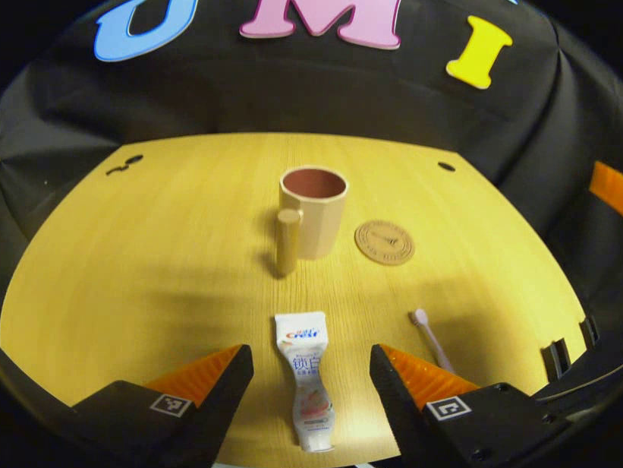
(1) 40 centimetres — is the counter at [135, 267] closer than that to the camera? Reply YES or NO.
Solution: YES
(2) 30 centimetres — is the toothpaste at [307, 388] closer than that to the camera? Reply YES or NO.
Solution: YES
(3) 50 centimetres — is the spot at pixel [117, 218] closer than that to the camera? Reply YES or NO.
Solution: YES
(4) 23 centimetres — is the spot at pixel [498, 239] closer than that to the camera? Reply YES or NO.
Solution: NO
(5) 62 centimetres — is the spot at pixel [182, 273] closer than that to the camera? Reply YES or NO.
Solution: YES
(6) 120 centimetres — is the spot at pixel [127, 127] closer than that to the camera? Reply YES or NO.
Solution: YES
